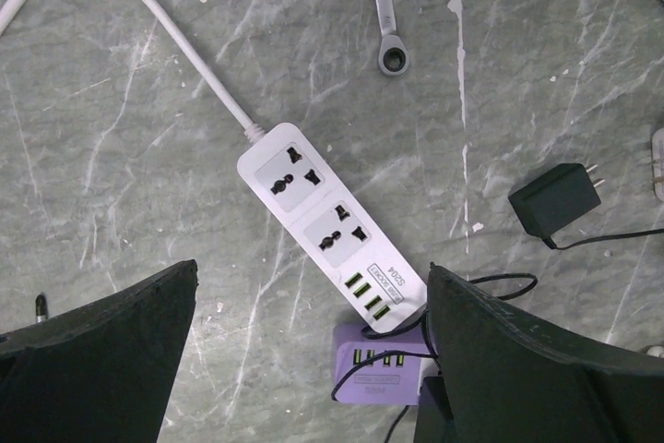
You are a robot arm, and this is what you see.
If you compare the white power strip at (x=329, y=221) and the wrench at (x=392, y=41), the one nearest the gripper jaws is the white power strip.
